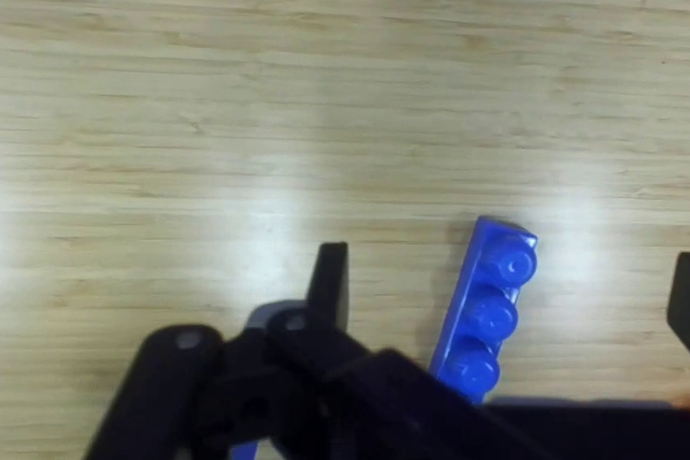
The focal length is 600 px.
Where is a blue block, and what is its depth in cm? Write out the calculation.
Pixel: (498, 267)
Edges: (452, 300), (517, 322)
Span in pixels = sqrt((517 - 452)^2 + (322 - 300)^2) = 69 px
Real span: about 3.8 cm
Depth = focal length * real span / span in pixels = 600 * 3.8 / 69 = 33.0 cm
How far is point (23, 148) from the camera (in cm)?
31.0
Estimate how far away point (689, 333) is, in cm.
15.0
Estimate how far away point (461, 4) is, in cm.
32.4
